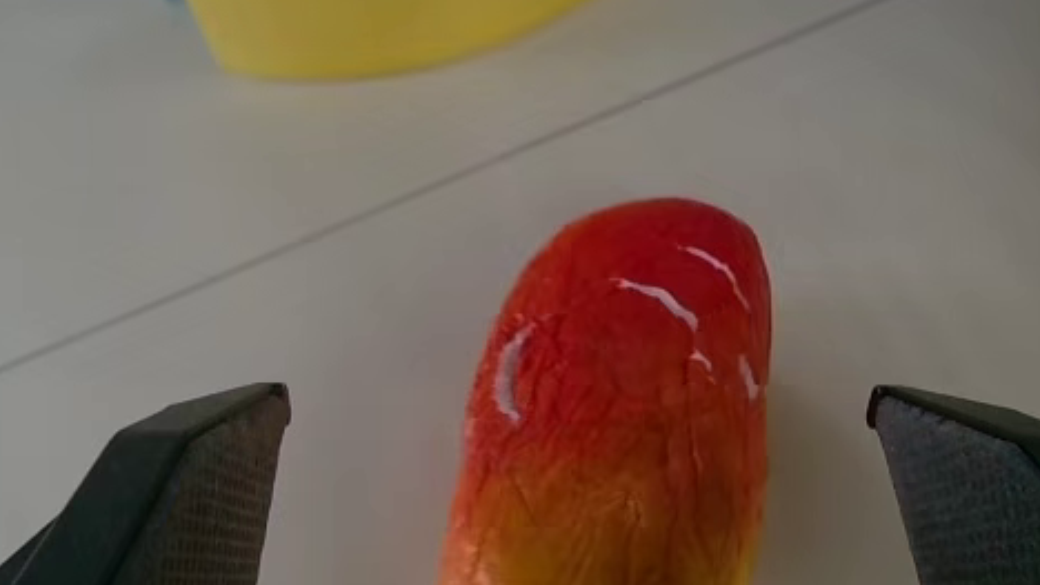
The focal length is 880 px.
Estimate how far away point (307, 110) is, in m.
0.265
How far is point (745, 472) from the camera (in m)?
0.127
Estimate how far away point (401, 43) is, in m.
0.262
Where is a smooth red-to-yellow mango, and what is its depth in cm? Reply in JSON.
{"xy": [605, 514], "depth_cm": 11.9}
